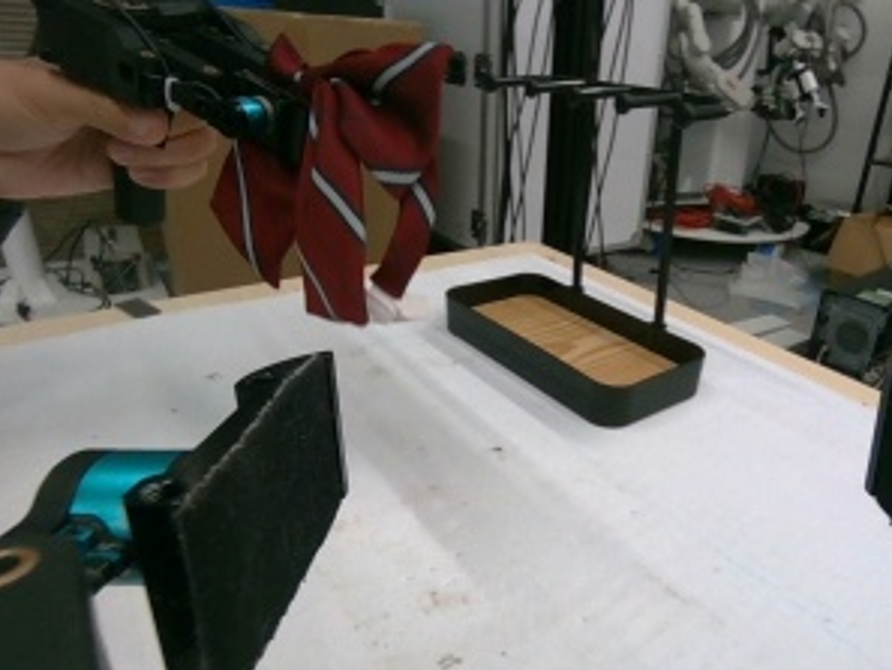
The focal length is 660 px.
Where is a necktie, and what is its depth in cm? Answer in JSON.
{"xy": [283, 208], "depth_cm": 27.6}
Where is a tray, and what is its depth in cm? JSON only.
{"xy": [602, 359], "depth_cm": 47.1}
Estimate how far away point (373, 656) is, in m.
0.25
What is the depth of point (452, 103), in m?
2.25
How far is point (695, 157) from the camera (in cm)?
312.1
